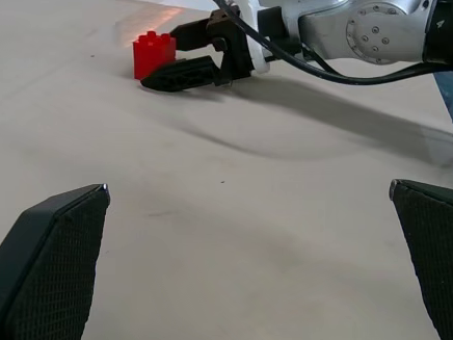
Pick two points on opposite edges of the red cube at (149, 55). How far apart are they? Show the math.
Real span ~ 3.9 cm
Opposite edges: (133, 55), (175, 55)
Span in the image = 175 - 133 = 42 px
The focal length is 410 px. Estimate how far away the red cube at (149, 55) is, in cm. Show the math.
Depth = focal length * real span / span in the image = 410 * 3.9 / 42 = 38.1 cm
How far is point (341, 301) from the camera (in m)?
0.20
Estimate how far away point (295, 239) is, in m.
0.23
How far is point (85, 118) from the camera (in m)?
0.33
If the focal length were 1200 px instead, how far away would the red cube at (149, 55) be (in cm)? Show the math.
Depth = focal length * real span / span in the image = 1200 * 3.9 / 42 = 111.4 cm
